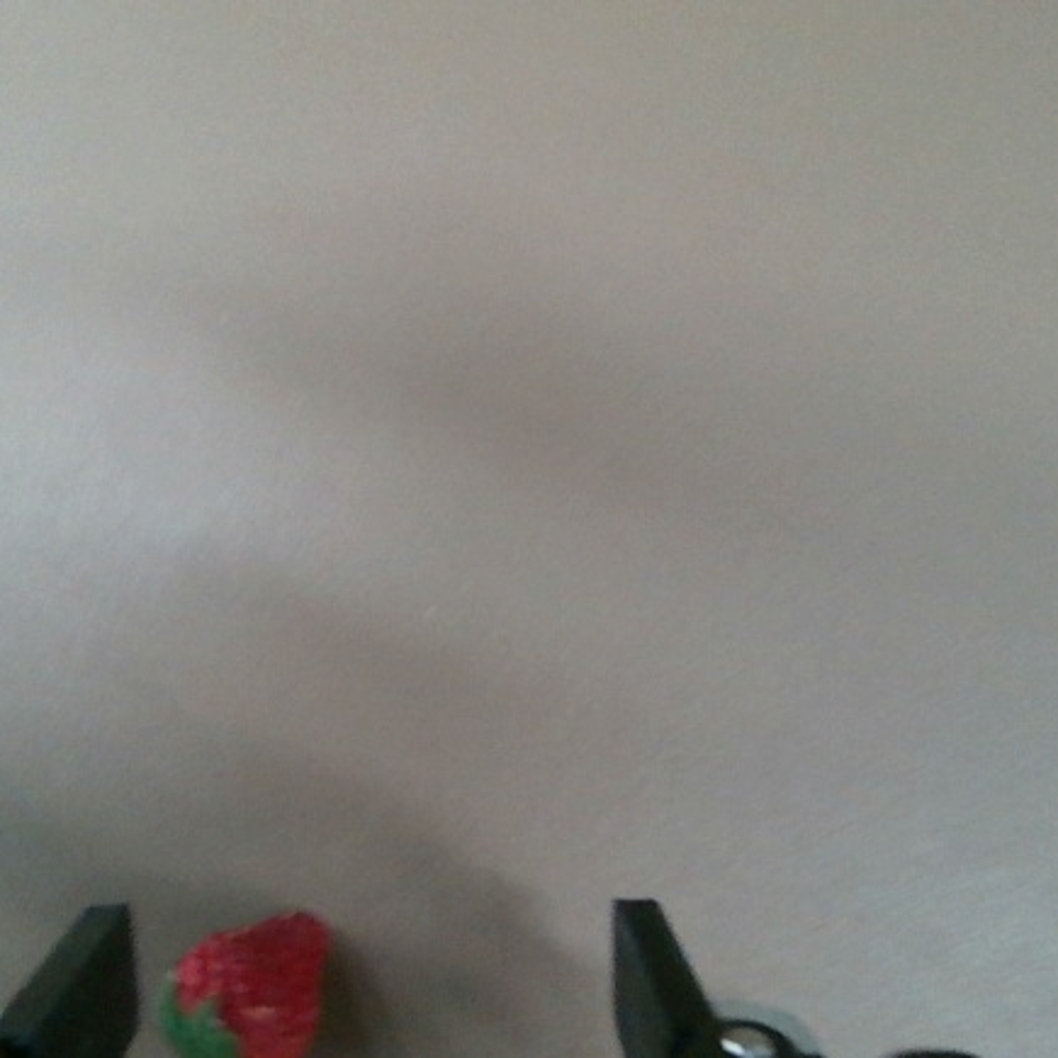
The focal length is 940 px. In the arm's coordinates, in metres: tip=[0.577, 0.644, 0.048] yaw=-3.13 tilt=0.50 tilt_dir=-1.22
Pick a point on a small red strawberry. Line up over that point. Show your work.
Small red strawberry: at (244, 995)
Going straight down, the gripper lands at: (421, 931)
Gap right in the image ≈ -0.030 m
Gap up in the image ≈ -0.012 m
Image right, in the arm's axes = (cos(yaw), sin(yaw)) = (cos(-3.13), sin(-3.13)) = (-1.000, -0.012)
Image up, in the arm's axes = (-sin(yaw), cos(yaw)) = (0.012, -1.000)
Move = gap right × image right + gap up × image up = -0.030 × (-1.000, -0.012) + (-0.012) × (0.012, -1.000) = (0.030, 0.012) m
New position = tip + move = (0.577, 0.644) + (0.030, 0.012) = (0.607, 0.656) m
Length of the move = √(0.030² + 0.012²) = 0.032 m
Lined up before moving (within 0.02 m)? 0.032 ≥ 0.02, so no
